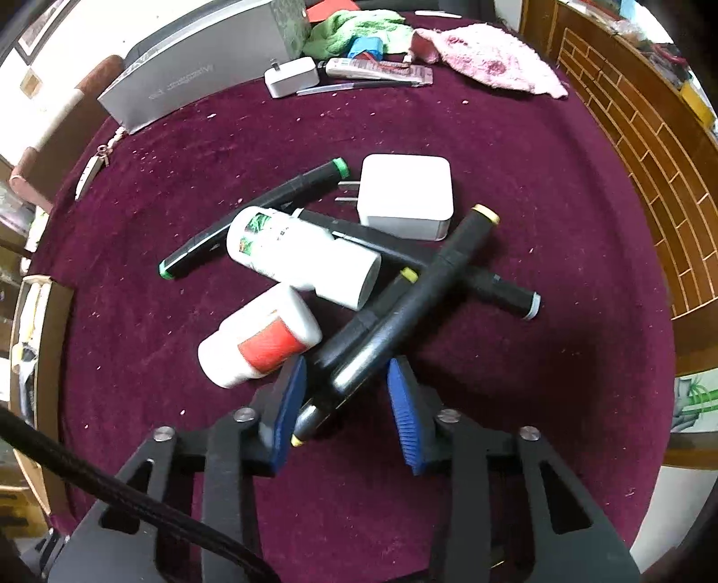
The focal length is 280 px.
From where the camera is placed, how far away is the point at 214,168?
20.0 centimetres

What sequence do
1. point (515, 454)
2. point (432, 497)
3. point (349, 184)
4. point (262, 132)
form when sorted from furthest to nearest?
point (262, 132), point (349, 184), point (432, 497), point (515, 454)

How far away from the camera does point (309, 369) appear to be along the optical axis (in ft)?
0.408

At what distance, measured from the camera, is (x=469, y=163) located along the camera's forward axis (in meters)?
0.160

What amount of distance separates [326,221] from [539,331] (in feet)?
0.429

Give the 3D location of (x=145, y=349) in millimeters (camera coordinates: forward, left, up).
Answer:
(160, 146, -40)

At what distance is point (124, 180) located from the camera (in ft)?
0.779

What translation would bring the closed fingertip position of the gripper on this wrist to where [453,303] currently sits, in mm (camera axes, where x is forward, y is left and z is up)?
(7, -55, 32)

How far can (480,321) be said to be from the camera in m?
0.130

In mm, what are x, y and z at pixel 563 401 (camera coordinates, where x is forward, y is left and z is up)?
(108, -119, -58)

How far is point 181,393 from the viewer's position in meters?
0.146

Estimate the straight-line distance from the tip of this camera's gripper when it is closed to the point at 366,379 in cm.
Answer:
1.4

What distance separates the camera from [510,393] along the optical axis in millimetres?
116

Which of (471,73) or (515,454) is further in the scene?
(471,73)

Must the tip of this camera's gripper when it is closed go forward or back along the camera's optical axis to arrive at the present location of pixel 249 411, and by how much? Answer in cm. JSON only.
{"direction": "back", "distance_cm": 5.1}

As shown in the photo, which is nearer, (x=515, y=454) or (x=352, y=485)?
(x=515, y=454)

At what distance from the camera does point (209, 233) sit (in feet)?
0.523

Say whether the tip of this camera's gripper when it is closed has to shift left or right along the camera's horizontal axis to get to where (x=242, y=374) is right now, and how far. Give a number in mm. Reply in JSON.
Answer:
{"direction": "left", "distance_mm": 49}

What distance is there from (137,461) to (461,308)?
0.494ft

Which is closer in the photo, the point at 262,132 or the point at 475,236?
the point at 475,236

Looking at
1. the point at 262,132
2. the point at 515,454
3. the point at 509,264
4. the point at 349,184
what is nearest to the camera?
the point at 515,454

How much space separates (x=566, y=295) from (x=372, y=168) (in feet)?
0.444

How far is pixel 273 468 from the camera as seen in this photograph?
6.3 cm

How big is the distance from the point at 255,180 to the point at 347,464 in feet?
0.640

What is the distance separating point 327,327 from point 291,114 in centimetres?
19.3

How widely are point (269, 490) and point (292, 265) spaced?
4.85 inches

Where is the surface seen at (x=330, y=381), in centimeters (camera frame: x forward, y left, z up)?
(11.7, 0.7, -3.8)
